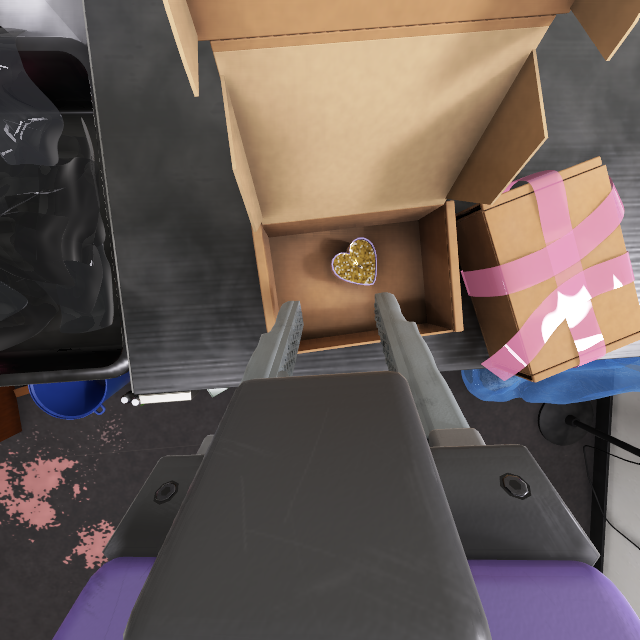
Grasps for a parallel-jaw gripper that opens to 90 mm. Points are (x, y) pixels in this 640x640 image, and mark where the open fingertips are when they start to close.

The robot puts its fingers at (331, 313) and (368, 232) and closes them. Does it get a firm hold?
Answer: No

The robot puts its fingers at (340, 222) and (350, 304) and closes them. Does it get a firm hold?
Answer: No

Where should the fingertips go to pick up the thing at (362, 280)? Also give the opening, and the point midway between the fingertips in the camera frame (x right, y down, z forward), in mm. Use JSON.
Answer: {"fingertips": [[321, 264], [378, 260]], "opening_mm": 51, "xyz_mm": [27, -50, 245]}

